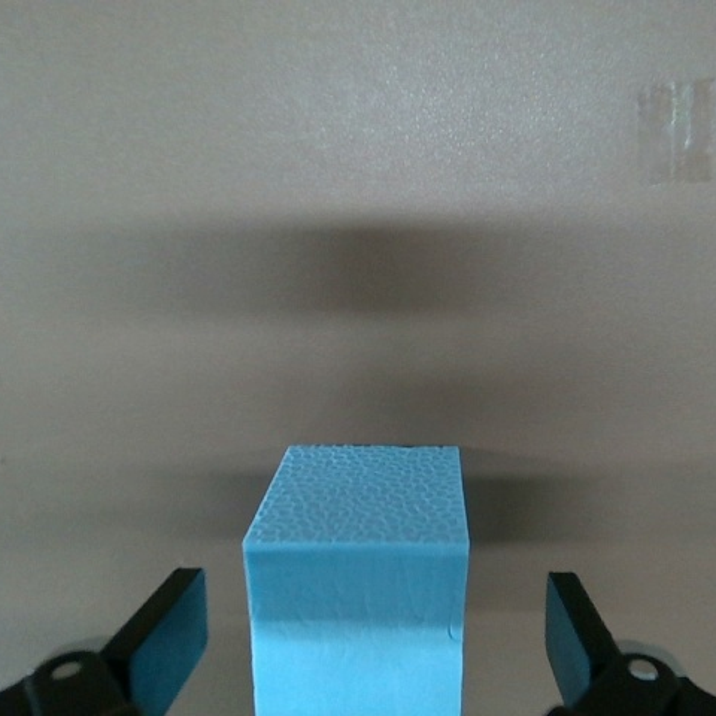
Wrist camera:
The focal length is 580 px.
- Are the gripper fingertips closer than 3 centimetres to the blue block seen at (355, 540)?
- Yes
